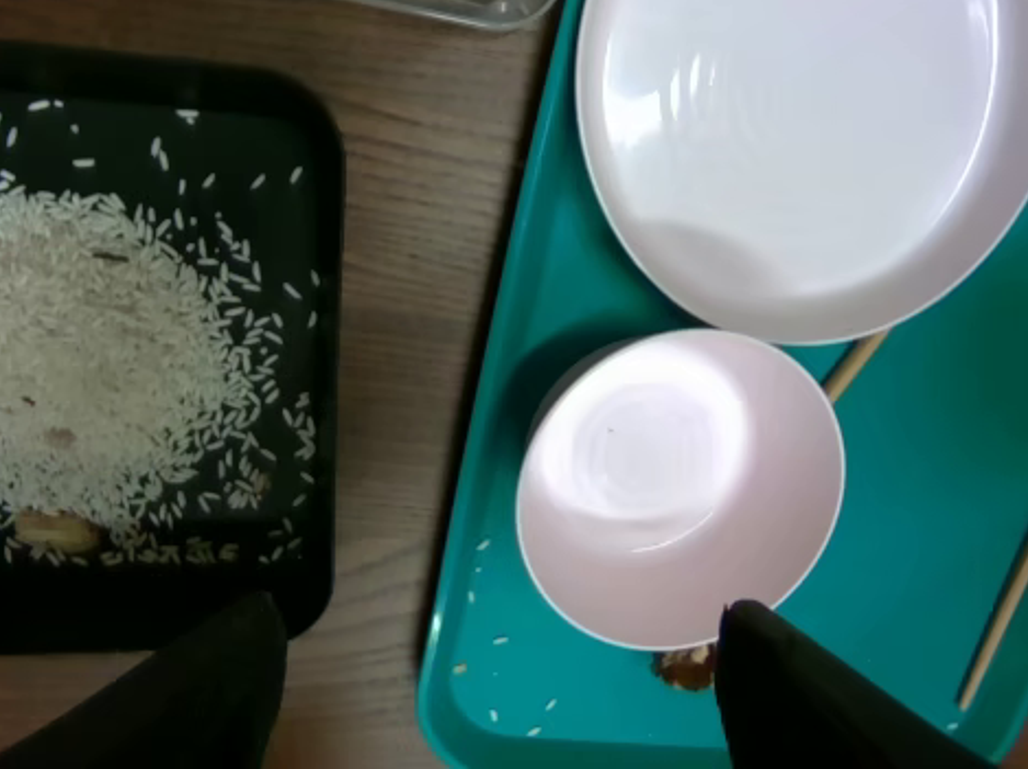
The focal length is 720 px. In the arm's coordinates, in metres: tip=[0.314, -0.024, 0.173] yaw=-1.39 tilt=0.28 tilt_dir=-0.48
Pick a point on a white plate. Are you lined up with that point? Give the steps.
White plate: pixel (820, 115)
Where the gripper would land: (418, 356)
Offset right in the image: about 0.152 m
Offset up in the image: about 0.089 m
Image right, in the arm's axes = (cos(yaw), sin(yaw)) = (cos(-1.39), sin(-1.39)) = (0.180, -0.984)
Image up, in the arm's axes = (-sin(yaw), cos(yaw)) = (0.984, 0.180)
Move = offset right * image right + offset up * image up = 0.152 * (0.180, -0.984) + 0.089 * (0.984, 0.180) = (0.115, -0.134) m
Target = tip + move = (0.314, -0.024) + (0.115, -0.134) = (0.429, -0.158) m
Length of the move = sqrt(0.115^2 + (-0.134)^2) = 0.177 m
Lined up (within 0.02 m)? 0.177 >= 0.02, so no
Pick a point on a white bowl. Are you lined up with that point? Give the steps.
White bowl: pixel (680, 491)
Where the gripper would land: (418, 356)
Offset right in the image: about 0.107 m
Offset up in the image: about -0.060 m
Image right, in the arm's axes = (cos(yaw), sin(yaw)) = (cos(-1.39), sin(-1.39)) = (0.180, -0.984)
Image up, in the arm's axes = (-sin(yaw), cos(yaw)) = (0.984, 0.180)
Move = offset right * image right + offset up * image up = 0.107 * (0.180, -0.984) + (-0.060) * (0.984, 0.180) = (-0.040, -0.116) m
Target = tip + move = (0.314, -0.024) + (-0.040, -0.116) = (0.274, -0.140) m
Length of the move = sqrt((-0.040)^2 + (-0.116)^2) = 0.123 m
Lined up (within 0.02 m)? 0.123 >= 0.02, so no
